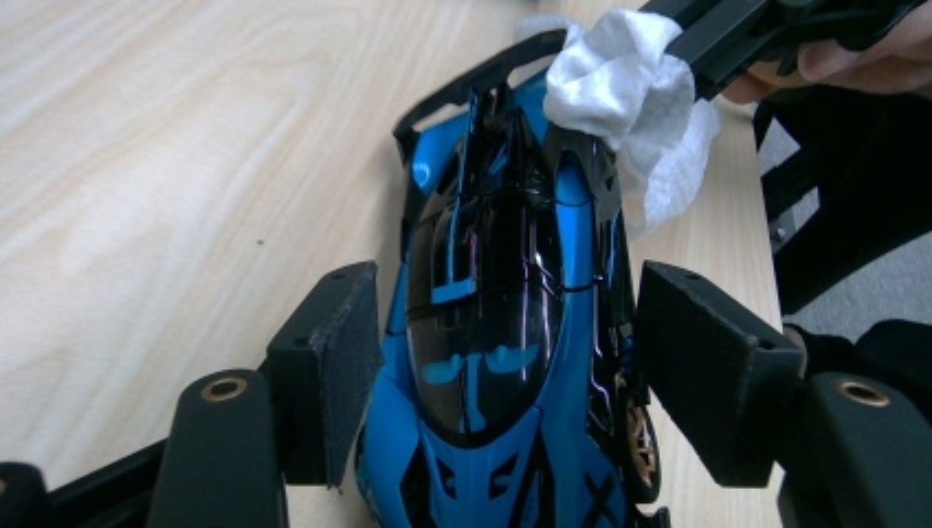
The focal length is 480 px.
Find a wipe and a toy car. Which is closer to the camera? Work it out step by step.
Wipe: at (618, 97), depth ≈ 11.4 cm
Toy car: at (506, 436), depth ≈ 9.1 cm
Compare the depths: 9.1 < 11.4
Closer: toy car
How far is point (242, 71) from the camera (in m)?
0.183
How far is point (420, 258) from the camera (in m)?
0.118
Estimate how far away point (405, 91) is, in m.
0.207
